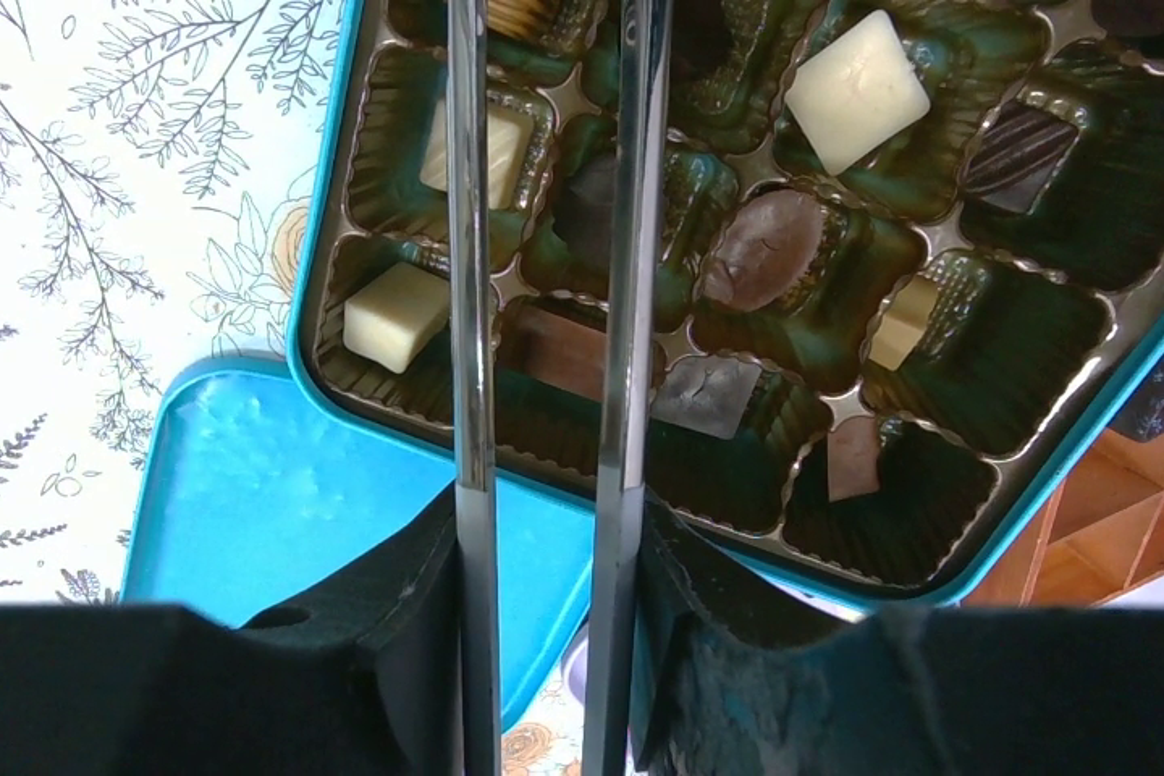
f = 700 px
If we cropped this photo down to only its right half, would the lid still be in it? no
On which side should I place a label so it sits over the lid, right or left? left
